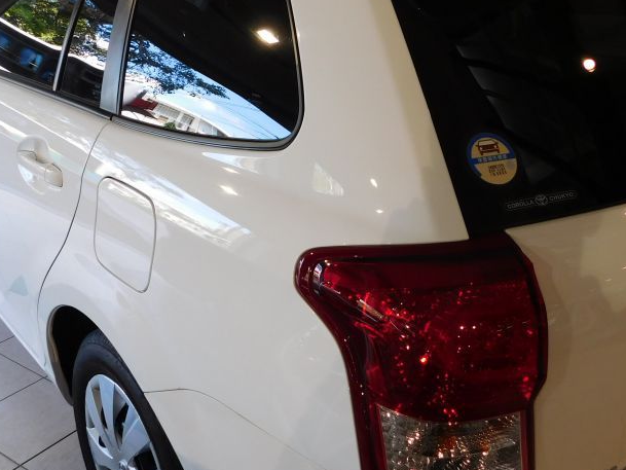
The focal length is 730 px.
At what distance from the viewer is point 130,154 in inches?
51.9

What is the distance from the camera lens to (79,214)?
144cm

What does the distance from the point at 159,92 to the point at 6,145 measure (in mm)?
598

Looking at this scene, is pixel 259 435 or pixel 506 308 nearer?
pixel 506 308

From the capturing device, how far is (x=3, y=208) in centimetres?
179

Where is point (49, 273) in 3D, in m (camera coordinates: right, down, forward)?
(-0.57, 0.08, 1.60)

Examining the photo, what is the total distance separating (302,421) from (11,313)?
1.23m

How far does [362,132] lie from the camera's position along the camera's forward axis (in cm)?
96

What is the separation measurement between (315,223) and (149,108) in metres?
0.50

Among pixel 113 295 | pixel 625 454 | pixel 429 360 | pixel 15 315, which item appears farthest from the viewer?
pixel 15 315

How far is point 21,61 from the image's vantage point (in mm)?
1779

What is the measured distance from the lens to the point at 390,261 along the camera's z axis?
0.91 meters

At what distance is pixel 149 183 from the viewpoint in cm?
126

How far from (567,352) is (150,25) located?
933mm

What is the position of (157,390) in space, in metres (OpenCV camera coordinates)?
(-0.27, 0.27, 1.29)

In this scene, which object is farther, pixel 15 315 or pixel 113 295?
pixel 15 315

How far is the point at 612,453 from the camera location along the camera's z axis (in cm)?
104

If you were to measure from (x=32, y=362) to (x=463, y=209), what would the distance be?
2046 mm

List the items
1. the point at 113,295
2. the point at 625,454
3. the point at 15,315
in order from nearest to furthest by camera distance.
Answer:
the point at 625,454
the point at 113,295
the point at 15,315

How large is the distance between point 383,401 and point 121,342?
0.62 meters

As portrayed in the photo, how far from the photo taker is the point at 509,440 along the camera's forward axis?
938mm

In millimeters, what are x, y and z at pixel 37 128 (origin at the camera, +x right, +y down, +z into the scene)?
(-596, -232, 1598)

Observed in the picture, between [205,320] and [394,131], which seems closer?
[394,131]
